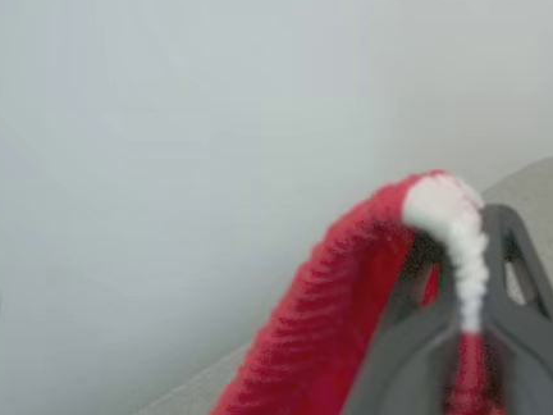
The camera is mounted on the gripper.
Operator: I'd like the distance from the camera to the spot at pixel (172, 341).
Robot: 0.555 m
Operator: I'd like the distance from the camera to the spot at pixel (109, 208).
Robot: 0.468 m
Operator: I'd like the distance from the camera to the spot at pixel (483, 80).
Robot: 0.638 m
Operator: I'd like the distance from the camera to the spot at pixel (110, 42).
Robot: 0.413 m
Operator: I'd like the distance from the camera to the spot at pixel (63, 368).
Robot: 0.509 m
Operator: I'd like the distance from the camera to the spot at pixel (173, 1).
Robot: 0.422 m
